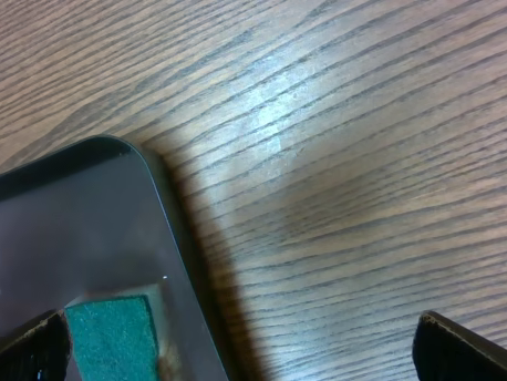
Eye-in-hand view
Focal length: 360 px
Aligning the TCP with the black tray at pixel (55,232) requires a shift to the left.
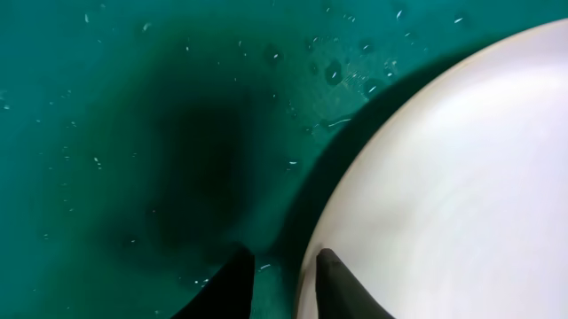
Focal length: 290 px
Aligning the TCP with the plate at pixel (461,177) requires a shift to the right.
